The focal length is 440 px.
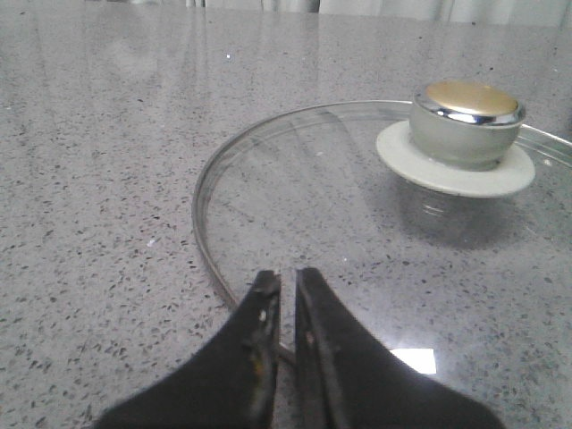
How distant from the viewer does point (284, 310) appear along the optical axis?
171 millimetres

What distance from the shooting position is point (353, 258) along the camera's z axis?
0.197 m

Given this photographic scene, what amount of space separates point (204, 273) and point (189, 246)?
19mm

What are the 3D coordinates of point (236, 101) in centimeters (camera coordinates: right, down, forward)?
(-3.9, -7.3, 34.0)

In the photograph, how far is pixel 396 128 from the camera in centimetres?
22.1

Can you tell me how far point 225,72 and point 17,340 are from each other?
0.290 m

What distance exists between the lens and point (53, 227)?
205mm

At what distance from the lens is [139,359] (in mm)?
150

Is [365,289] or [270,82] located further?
[270,82]

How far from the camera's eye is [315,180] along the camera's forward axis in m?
0.250

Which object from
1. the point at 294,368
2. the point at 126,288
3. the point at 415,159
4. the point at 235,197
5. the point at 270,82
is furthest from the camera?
the point at 270,82

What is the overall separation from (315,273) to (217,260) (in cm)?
8.9

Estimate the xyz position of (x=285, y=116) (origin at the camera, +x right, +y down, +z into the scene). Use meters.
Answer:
(-0.001, -0.058, 0.320)

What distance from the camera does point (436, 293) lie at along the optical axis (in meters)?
0.182

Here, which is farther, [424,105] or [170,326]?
[424,105]

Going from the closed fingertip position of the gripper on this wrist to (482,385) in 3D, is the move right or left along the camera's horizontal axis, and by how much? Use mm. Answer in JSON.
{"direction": "right", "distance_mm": 66}

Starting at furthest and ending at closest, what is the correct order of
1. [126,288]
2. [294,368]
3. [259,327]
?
[126,288]
[294,368]
[259,327]

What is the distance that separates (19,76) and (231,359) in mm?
375

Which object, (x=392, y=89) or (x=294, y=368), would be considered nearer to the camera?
(x=294, y=368)

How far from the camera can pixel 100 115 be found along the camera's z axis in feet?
1.002

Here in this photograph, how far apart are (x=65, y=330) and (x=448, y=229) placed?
6.78 inches

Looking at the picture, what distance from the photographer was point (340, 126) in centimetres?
31.2

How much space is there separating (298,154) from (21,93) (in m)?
0.218

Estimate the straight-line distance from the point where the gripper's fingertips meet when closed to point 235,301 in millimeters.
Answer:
54

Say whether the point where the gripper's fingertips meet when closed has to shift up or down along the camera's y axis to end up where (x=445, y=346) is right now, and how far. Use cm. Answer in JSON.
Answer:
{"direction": "down", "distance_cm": 2.1}

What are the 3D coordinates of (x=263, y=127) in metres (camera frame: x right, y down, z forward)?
(-0.016, -0.048, 0.304)

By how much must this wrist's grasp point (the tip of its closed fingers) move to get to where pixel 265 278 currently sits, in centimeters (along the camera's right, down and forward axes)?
(-0.5, -1.3, -1.0)
